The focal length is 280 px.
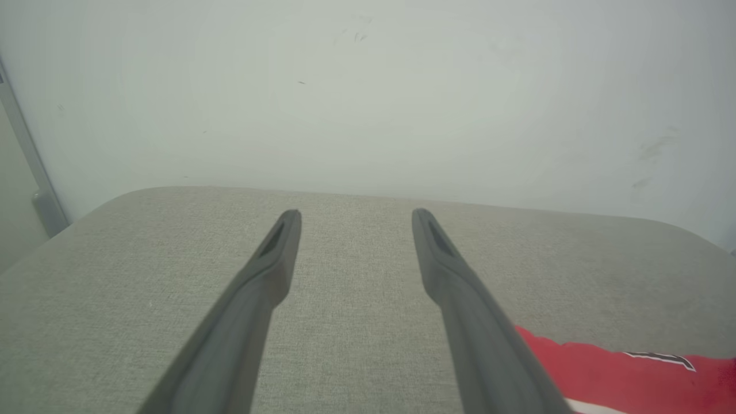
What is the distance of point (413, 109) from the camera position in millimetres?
596

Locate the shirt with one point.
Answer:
(621, 368)

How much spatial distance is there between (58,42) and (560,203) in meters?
1.18

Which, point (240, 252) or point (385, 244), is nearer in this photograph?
point (240, 252)

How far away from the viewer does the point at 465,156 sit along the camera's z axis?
2.134 ft

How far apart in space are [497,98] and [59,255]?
2.469ft

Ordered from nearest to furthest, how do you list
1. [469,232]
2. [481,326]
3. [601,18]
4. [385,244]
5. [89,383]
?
1. [481,326]
2. [89,383]
3. [385,244]
4. [469,232]
5. [601,18]

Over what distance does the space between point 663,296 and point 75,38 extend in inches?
41.51

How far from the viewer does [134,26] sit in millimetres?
511

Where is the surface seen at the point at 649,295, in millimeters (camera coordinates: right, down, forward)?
(351, 123, 330)

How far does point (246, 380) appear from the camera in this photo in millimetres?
61

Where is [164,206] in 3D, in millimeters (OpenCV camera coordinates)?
(-307, 15, 423)

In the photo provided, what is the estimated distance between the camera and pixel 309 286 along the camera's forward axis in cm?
29.8

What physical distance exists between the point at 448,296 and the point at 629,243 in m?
0.55

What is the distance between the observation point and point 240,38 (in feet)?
1.72

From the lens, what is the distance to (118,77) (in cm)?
55.4

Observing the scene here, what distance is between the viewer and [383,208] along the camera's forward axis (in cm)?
46.9

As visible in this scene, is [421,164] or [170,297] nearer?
[170,297]
